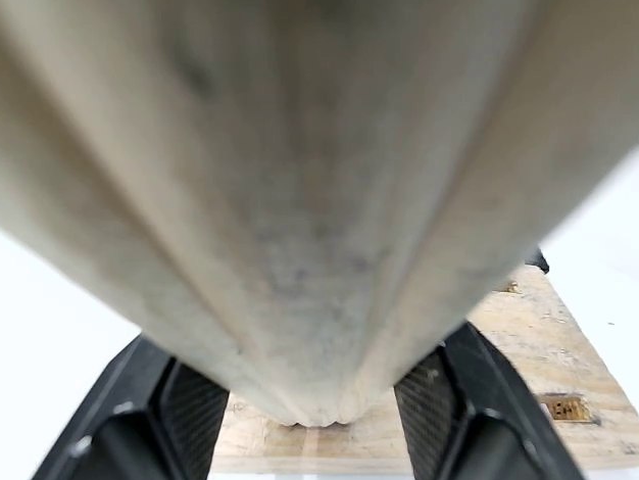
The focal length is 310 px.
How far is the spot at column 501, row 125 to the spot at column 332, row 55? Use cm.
1.9 cm

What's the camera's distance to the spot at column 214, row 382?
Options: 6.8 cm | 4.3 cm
6.8 cm

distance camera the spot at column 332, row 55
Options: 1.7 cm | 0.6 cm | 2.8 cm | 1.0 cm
2.8 cm

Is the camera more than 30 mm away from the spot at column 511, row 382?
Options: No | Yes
Yes

